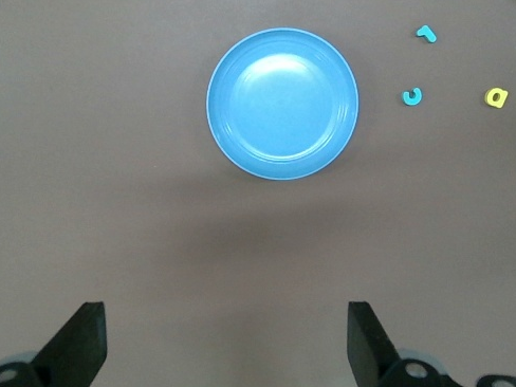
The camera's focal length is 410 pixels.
Next target the blue plate at pixel <282, 103>: what gripper-frame move gets the fingertips there? No need to be exact.
Answer: The blue plate at pixel <282, 103> is 48 millimeters to the right, 99 millimeters up and 394 millimeters forward.
